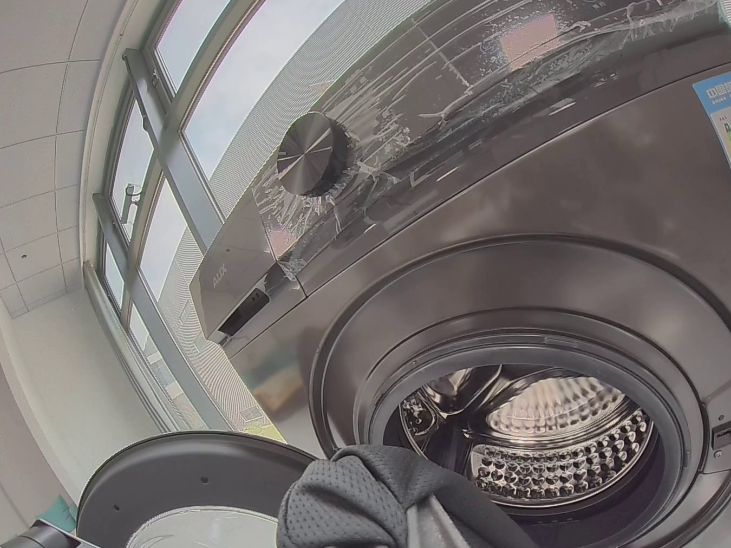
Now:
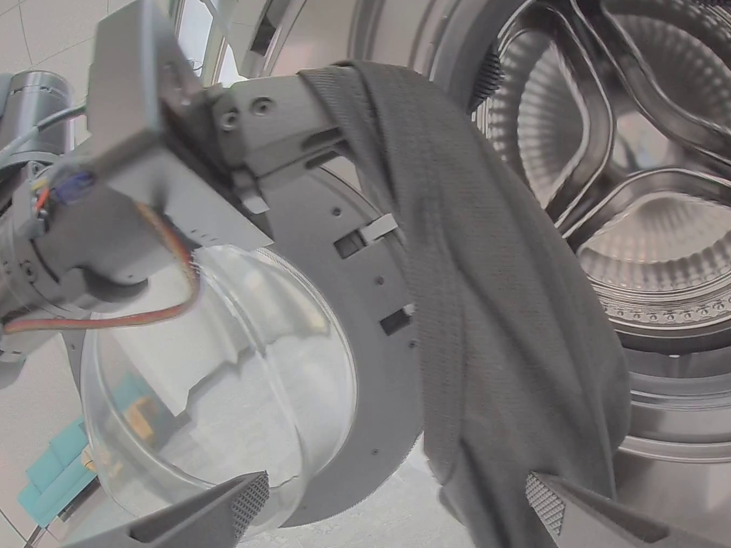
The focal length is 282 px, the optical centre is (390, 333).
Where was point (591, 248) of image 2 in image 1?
[496, 418]
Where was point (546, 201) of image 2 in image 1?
[458, 389]
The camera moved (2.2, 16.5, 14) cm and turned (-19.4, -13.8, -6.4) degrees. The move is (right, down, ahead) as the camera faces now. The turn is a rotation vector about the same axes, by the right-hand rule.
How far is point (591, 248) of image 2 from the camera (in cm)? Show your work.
Match in image 1: (496, 418)
Lens distortion: too large to triangulate
Depth: about 39.0 cm
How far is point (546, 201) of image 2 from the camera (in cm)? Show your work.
Match in image 1: (458, 389)
Lens distortion: too large to triangulate
Depth: about 39.7 cm
